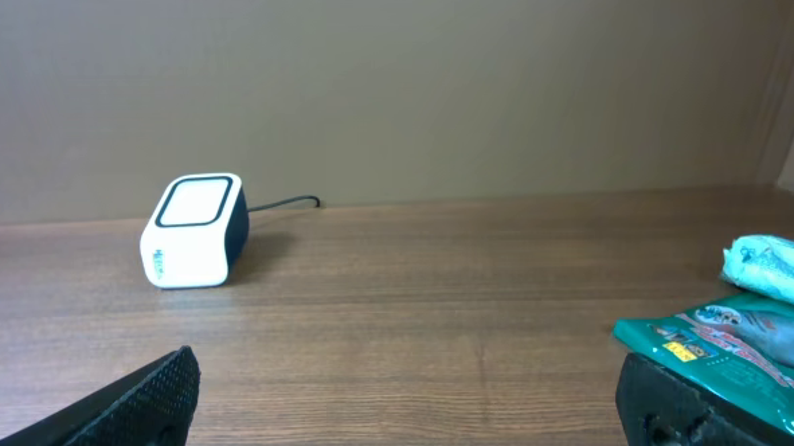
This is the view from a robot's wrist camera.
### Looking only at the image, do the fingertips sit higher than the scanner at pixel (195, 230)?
No.

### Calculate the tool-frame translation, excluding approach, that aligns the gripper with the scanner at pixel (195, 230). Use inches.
The in-plane displacement from the gripper axis to the scanner at pixel (195, 230) amounts to 8.8 in left and 5.2 in down.

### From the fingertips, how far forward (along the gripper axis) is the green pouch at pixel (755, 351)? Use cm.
The green pouch at pixel (755, 351) is 18.7 cm ahead.

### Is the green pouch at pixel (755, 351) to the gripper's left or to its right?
It's right for the green pouch at pixel (755, 351).

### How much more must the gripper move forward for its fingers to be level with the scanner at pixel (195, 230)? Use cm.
33.1 cm from the fingertips.

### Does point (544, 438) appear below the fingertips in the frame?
Yes.

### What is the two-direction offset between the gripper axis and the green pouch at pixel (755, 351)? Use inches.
The sideways and vertical offset from the gripper's axis to the green pouch at pixel (755, 351) is 10.4 in right and 6.4 in down.

